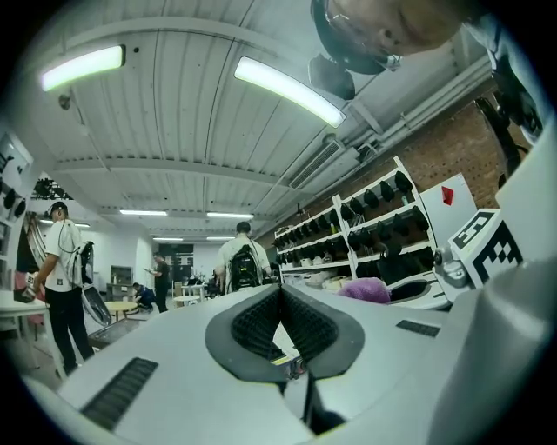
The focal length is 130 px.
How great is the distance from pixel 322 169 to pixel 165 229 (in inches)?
230.84

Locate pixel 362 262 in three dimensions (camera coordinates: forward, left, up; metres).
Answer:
(1.561, -1.139, -0.568)

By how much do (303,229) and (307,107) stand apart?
1.994 meters

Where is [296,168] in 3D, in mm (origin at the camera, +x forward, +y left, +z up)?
(2645, -379, 1122)

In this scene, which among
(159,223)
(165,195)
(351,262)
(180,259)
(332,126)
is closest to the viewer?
(332,126)

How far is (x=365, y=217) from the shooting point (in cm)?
214.4

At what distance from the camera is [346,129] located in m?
1.774

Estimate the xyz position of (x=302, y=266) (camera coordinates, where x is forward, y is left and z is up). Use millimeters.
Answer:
(2630, -501, -945)

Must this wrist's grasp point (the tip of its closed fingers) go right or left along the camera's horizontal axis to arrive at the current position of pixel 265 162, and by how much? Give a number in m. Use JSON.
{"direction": "left", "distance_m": 0.246}

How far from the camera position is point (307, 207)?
352.7 centimetres

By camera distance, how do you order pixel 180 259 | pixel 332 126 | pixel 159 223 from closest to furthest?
pixel 332 126 < pixel 159 223 < pixel 180 259

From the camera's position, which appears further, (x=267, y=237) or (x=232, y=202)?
(x=267, y=237)

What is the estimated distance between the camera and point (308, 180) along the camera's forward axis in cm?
266.9

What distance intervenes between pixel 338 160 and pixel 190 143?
2.463 m

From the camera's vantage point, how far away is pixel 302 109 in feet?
4.768

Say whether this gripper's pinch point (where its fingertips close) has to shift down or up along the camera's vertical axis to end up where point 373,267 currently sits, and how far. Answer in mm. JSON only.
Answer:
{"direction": "down", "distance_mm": 528}

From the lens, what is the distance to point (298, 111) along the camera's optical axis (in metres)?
1.487

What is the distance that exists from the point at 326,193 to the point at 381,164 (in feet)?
4.421

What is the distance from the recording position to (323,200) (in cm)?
306.1

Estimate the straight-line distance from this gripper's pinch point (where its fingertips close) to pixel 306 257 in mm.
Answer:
2522

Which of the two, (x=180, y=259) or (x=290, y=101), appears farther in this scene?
(x=180, y=259)

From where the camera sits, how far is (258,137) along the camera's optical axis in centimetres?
183.4

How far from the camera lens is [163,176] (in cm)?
204.7

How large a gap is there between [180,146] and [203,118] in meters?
0.634

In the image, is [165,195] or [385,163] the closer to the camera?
[385,163]

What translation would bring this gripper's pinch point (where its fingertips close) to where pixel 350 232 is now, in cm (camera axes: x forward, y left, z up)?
(162.3, -101.7, -10.8)

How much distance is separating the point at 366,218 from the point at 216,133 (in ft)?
9.317
